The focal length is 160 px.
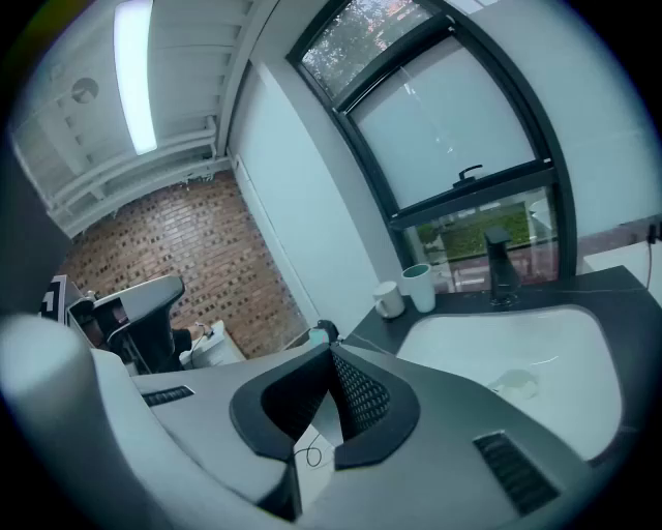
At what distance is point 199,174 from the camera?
5.246ft

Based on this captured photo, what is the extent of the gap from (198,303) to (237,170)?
1811mm

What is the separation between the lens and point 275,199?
1387 millimetres

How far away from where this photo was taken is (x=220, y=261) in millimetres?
1736

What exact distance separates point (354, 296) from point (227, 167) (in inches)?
96.47

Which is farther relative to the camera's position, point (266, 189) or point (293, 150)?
point (266, 189)

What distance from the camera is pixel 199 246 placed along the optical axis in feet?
5.225

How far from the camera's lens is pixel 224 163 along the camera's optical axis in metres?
1.776

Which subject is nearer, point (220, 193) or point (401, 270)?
point (401, 270)

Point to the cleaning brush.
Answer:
(514, 384)

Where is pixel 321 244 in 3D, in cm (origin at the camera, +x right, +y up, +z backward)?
(-5.2, 16.2, -118.9)

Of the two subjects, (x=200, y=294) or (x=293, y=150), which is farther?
(x=200, y=294)

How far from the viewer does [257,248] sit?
79.49 inches

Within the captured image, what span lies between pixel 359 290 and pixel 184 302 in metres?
1.950

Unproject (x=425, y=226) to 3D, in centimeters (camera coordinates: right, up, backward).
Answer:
(68.6, 28.0, -97.8)

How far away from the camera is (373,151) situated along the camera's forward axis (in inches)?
36.85

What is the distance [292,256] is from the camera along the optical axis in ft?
5.482

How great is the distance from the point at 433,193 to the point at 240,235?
212.6 cm
